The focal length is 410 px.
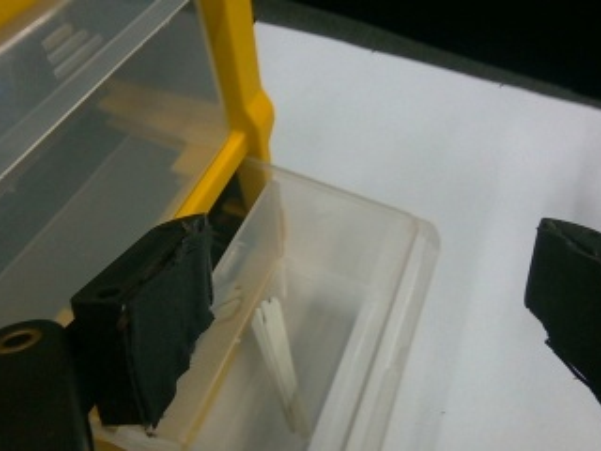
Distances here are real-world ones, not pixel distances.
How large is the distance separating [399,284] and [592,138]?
0.964 ft

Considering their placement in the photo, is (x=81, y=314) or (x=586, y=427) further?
(x=586, y=427)

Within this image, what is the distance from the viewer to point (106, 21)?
3.31 inches

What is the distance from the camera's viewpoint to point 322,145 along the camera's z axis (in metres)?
0.330

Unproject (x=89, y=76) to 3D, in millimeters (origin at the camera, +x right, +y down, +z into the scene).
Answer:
(-41, -29, 82)

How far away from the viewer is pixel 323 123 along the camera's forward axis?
0.343 m

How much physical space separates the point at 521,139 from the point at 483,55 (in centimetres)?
108.9

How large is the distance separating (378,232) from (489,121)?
8.77 inches

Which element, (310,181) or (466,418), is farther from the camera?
(466,418)

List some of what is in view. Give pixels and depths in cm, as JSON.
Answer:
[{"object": "drawer", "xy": [327, 318], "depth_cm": 25.2}]

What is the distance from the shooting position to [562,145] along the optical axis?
32.6 centimetres

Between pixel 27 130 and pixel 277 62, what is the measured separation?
34.2 cm

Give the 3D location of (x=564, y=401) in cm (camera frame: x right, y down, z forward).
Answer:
(15.2, 10.1, 22.2)

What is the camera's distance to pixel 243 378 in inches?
9.22

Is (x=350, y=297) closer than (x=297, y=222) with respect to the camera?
No

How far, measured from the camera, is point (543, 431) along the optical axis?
0.214 m

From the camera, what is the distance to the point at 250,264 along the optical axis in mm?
197

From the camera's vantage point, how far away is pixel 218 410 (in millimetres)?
226
